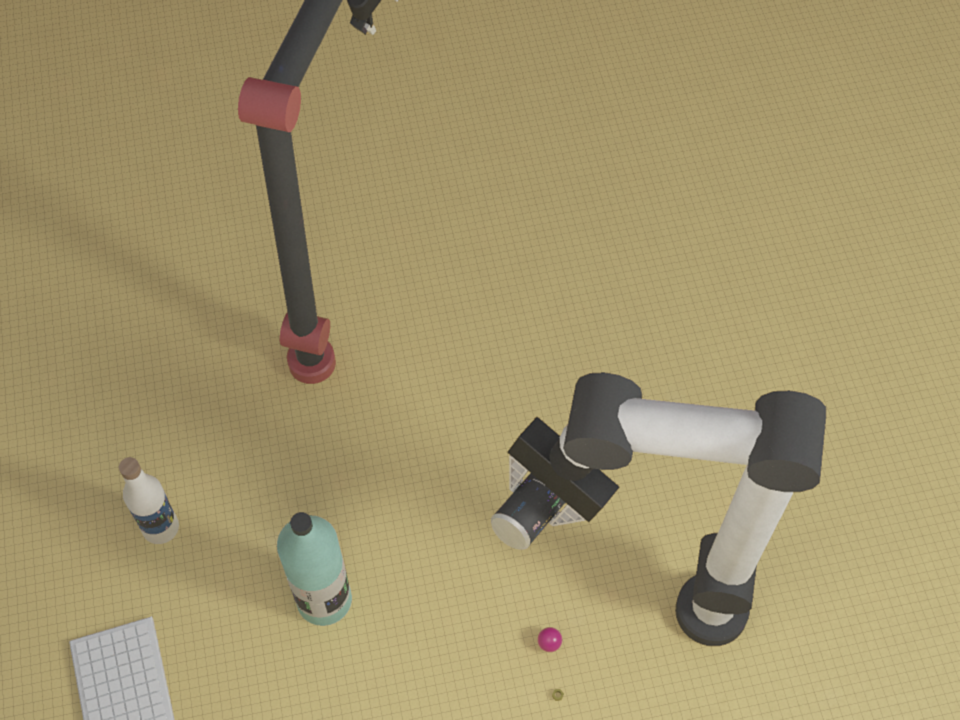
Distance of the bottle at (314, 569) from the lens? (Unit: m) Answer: About 2.05 meters
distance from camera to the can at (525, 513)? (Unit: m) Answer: About 1.99 meters
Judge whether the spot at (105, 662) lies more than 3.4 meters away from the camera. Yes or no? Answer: No
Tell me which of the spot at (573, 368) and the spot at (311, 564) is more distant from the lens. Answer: The spot at (573, 368)
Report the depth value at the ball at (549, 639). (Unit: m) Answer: About 2.20 meters
